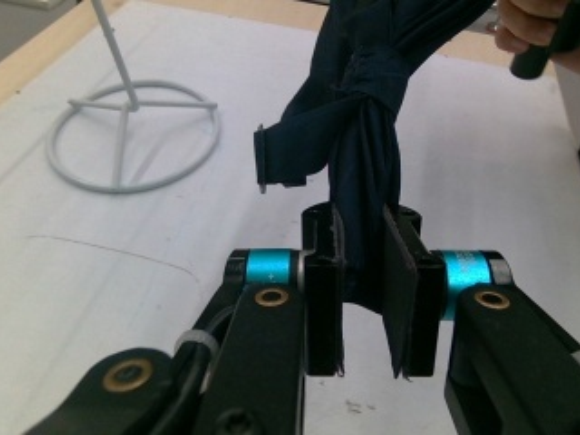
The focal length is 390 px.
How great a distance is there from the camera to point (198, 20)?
0.456 meters

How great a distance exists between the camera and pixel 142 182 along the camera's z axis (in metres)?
0.308

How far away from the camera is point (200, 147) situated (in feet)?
1.089

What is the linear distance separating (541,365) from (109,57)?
45.5cm

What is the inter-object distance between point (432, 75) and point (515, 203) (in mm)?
176

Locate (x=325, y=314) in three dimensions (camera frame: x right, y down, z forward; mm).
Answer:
(7, 20, 80)

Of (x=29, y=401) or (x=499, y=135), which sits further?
(x=499, y=135)

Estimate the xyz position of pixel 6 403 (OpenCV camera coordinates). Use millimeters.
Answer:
(-148, 97, 216)

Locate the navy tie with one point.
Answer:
(361,136)

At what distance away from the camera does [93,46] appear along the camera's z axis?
1.372ft

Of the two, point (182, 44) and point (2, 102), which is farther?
point (182, 44)

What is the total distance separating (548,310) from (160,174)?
29.4 centimetres

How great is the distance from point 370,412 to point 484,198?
0.620ft

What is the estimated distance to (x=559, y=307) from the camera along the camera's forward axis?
9.73 inches

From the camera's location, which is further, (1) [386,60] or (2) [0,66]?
(2) [0,66]

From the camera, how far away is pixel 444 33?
0.100 m

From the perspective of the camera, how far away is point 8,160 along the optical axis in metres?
0.321

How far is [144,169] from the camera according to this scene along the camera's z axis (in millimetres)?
316
